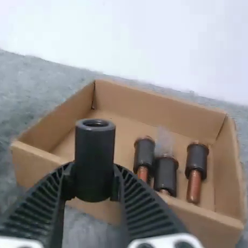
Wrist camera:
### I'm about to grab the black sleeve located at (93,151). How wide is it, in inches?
0.7

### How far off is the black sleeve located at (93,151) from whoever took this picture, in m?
0.107

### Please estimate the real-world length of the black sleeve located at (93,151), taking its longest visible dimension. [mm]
38

